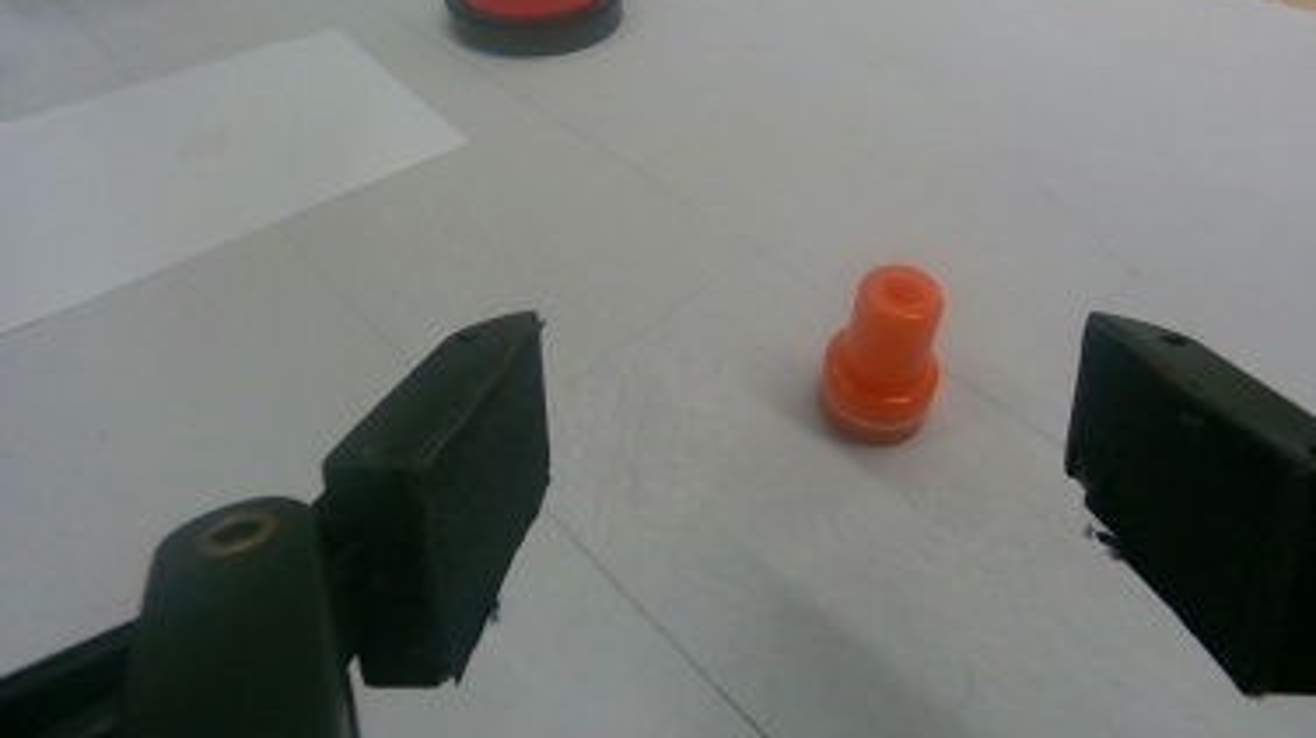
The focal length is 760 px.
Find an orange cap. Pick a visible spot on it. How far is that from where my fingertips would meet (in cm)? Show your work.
Where the fingertips would meet: at (800, 361), depth ≈ 11.2 cm
Orange cap: at (880, 379), depth ≈ 16.6 cm
Ahead = object depth - fingertip depth = 16.6 - 11.2 = 5.4 cm
Right of the fingertips ≈ 2.1 cm
Down from the fingertips ≈ 0.7 cm
Distance = √(ahead² + right² + down²) = √(5.4² + 2.1² + 0.7²) = 5.8 cm
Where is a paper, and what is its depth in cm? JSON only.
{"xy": [162, 169], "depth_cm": 23.4}
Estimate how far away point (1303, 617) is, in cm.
6.8
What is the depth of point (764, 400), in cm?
18.1
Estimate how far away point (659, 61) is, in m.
0.290
